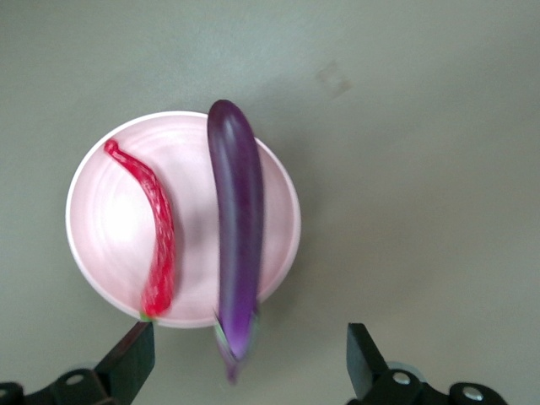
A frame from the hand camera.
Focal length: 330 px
what depth is point (128, 157) at
[a] 173 mm
[b] 68 mm
[c] 108 mm
[d] 276 mm
d
what depth is point (494, 34) at
[a] 167 mm
[b] 301 mm
b
what depth is point (451, 164) at
[a] 1248 mm
[b] 2427 mm
[c] 642 mm
[d] 330 mm
d
what depth is point (332, 232) at
[a] 728 mm
[b] 333 mm
[c] 1587 mm
b
what depth is point (187, 364) at
[a] 593 mm
[b] 994 mm
[c] 353 mm
c
